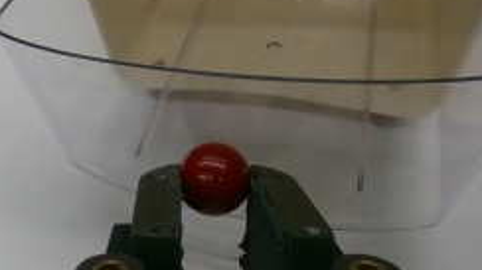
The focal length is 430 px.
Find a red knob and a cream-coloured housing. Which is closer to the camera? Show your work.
Red knob: pixel (216, 176), depth ≈ 9.6 cm
Cream-coloured housing: pixel (295, 6), depth ≈ 22.0 cm
Compare the depths: 9.6 < 22.0
Answer: red knob
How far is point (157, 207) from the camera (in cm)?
8.2
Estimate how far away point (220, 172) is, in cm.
9.6
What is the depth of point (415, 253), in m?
0.139
